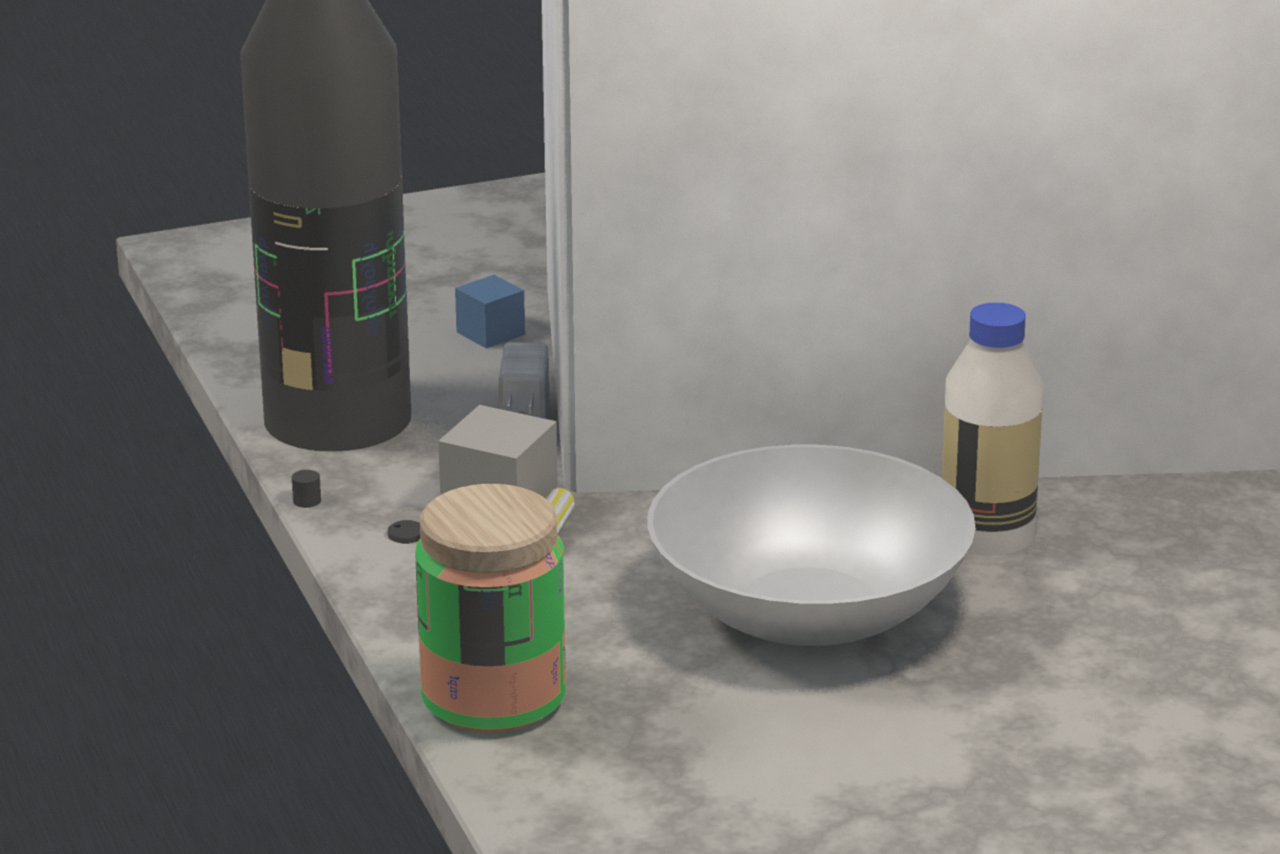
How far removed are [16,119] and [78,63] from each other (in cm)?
19.4

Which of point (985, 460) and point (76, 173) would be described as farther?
point (76, 173)

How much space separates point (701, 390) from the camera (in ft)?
6.16

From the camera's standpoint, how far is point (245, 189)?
3.89 m

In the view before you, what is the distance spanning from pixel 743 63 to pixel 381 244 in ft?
0.82

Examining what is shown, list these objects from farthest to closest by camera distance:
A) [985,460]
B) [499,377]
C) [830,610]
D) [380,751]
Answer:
[380,751], [499,377], [985,460], [830,610]

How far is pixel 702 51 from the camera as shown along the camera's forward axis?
178.3cm

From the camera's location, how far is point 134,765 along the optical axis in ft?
9.20

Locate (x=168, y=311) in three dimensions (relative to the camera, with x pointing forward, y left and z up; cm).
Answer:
(211.8, 30.0, 7.3)

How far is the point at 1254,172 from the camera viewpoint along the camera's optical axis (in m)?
1.83

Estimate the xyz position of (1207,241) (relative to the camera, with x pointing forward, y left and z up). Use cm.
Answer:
(185.3, -31.6, 10.3)

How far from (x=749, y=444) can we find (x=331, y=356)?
24.6 cm

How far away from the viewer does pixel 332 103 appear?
1.85 metres

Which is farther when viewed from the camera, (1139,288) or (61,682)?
(61,682)

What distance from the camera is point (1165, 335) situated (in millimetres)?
1878

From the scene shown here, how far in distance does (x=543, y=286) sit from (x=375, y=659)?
1.530ft

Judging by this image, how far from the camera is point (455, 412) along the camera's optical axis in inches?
78.40
